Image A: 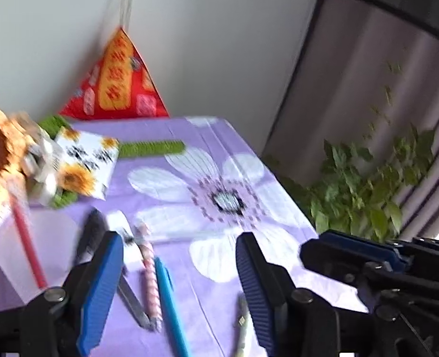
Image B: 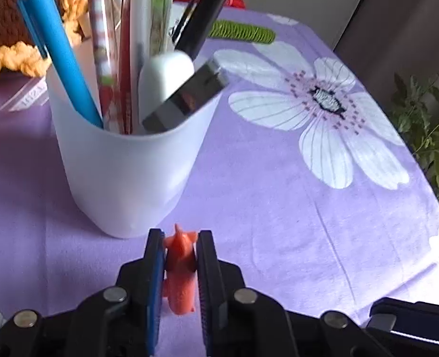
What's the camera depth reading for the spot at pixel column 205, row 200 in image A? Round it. Roughly 40cm.
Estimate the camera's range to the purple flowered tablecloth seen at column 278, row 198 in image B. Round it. Approximately 22cm.
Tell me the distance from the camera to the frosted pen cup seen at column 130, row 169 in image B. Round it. The frosted pen cup seen at column 130, row 169 in image B sits about 11cm away.
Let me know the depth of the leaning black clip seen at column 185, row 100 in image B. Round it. Looks like 10cm.
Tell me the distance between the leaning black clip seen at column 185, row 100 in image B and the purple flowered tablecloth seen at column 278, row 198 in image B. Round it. Around 14cm.
